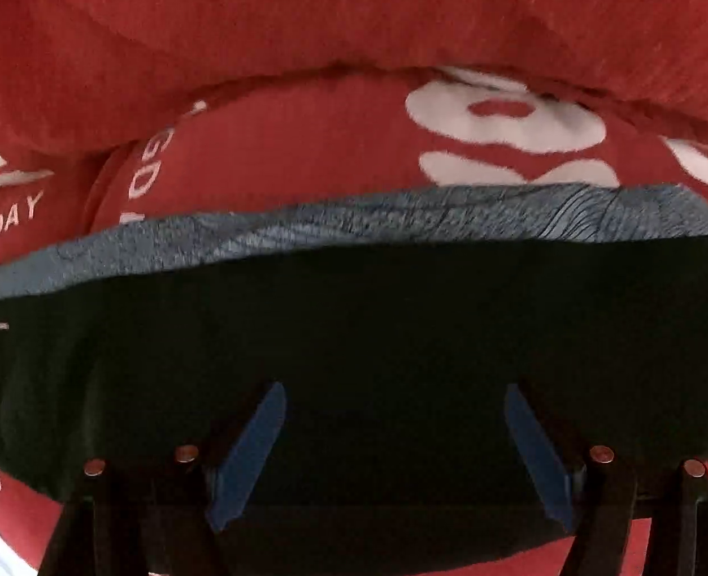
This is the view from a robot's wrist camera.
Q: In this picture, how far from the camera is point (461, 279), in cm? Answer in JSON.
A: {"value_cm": 15.3}
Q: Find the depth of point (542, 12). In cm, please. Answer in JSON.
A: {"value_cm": 12.4}
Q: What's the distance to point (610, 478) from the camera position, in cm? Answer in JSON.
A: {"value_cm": 5.5}
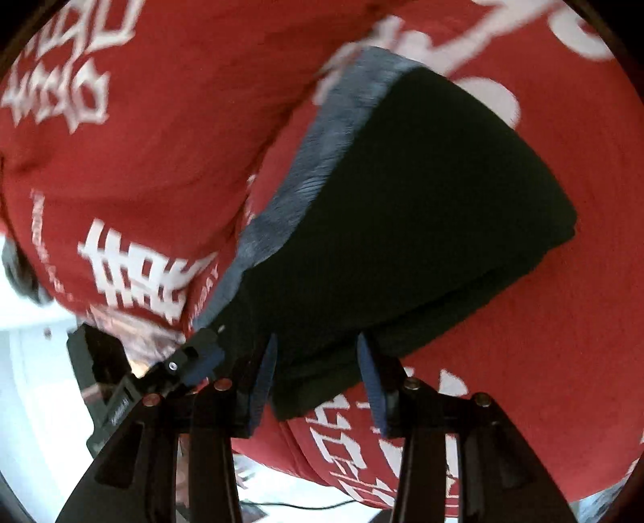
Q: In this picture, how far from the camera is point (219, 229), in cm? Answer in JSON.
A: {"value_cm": 39.8}
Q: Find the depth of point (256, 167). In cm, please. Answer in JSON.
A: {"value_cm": 33.5}
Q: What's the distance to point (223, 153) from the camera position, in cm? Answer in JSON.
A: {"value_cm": 27.3}
